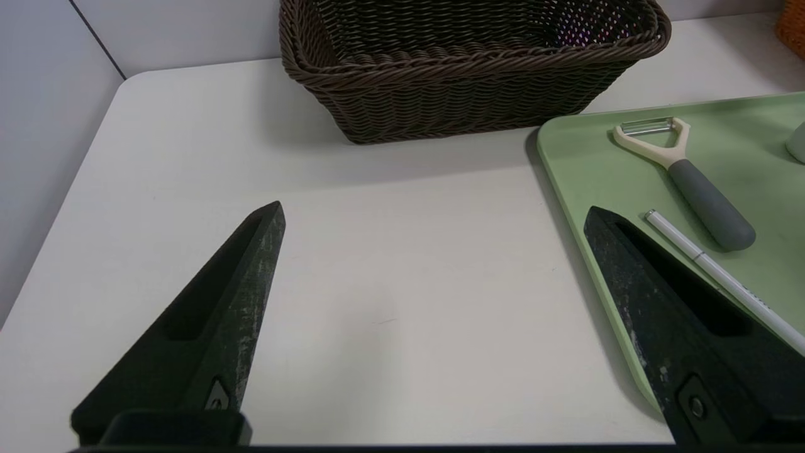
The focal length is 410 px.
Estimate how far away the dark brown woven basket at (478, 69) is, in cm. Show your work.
Real size ≈ 26.1 cm
Edges: (285, 72), (624, 72)
Size in the image = 624 − 285 = 339 px
Depth = focal length × real size / size in the image = 410 × 26.1 / 339 = 31.6 cm
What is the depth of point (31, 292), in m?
0.305
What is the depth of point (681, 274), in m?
0.088
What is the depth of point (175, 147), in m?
0.394
